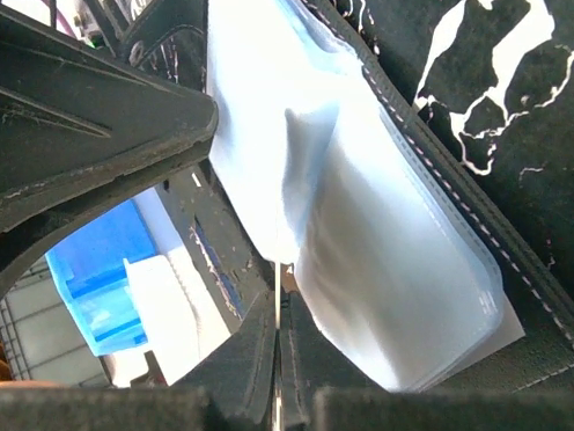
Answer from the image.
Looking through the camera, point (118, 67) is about 16 cm away.
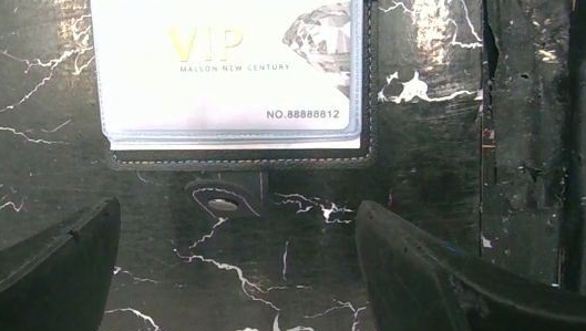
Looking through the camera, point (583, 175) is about 18 cm away.
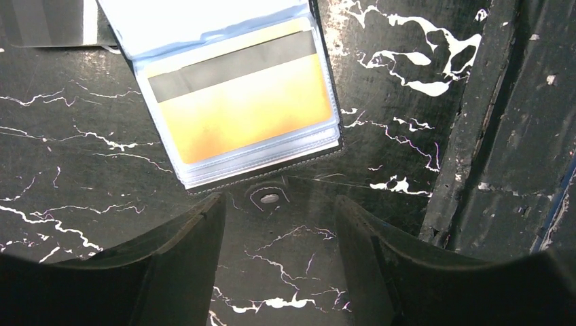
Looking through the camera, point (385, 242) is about 8 cm away.
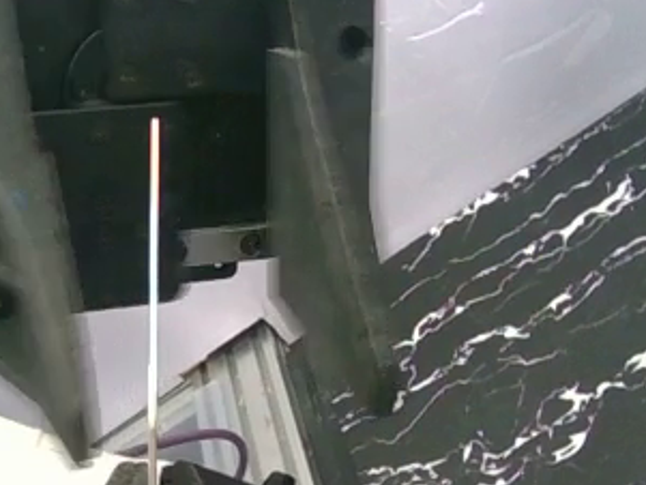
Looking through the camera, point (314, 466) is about 71 cm away.
